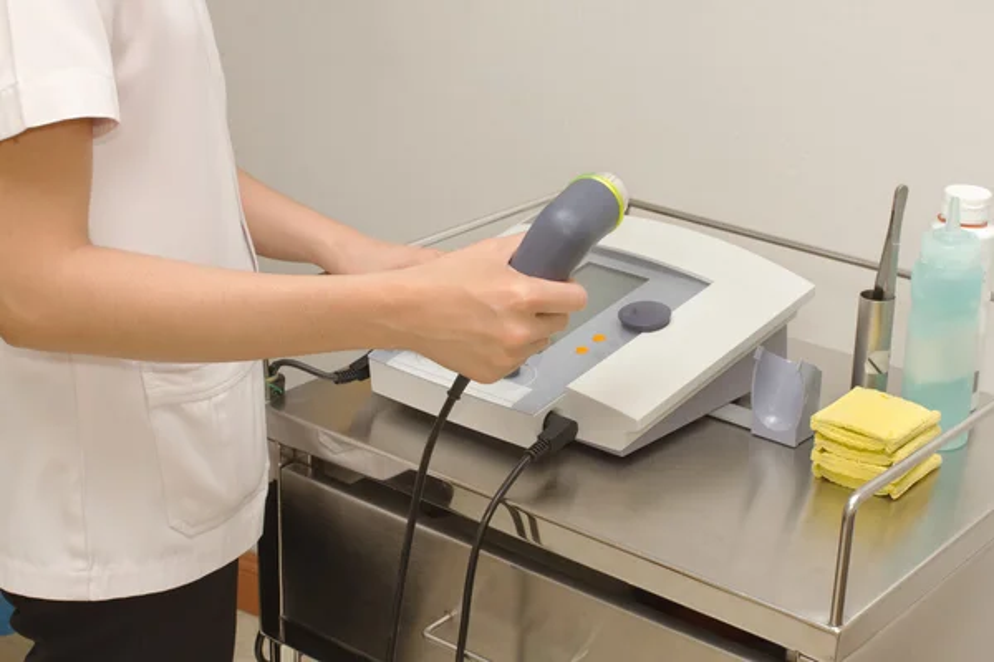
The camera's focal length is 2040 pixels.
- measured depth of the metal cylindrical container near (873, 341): 163 centimeters.
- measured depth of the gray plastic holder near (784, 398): 162 centimeters.
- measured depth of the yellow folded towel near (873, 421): 152 centimeters.
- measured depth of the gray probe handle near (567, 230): 140 centimeters.
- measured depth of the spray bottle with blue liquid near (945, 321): 157 centimeters.
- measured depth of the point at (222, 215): 150 centimeters.
